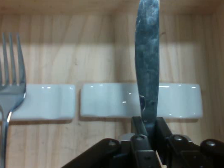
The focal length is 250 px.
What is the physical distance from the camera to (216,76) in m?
0.256

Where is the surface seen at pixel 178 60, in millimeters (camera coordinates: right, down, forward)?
(67, -24, 260)

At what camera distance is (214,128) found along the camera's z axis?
244 millimetres

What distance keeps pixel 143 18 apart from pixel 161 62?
98 mm

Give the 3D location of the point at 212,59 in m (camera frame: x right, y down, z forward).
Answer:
(0.102, -0.025, 0.261)

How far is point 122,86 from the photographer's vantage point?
240 mm

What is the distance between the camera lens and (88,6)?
0.830ft

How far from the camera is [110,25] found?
267 millimetres

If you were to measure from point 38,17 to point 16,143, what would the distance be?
0.129m

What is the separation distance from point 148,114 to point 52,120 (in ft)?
0.338

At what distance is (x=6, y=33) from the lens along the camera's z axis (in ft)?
0.850

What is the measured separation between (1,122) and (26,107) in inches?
1.16

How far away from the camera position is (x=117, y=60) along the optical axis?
0.258 meters

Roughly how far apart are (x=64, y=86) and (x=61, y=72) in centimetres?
2.0

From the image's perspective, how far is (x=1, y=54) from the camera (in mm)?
251

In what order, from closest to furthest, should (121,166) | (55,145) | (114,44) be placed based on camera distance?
(121,166) < (55,145) < (114,44)

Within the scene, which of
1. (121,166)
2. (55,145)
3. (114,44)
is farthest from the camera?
(114,44)

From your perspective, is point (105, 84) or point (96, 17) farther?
point (96, 17)

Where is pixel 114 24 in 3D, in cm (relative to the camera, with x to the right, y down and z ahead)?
(0.3, -6.2, 26.7)

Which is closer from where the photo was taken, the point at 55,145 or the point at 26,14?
the point at 55,145

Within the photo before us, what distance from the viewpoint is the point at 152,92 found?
0.579 feet
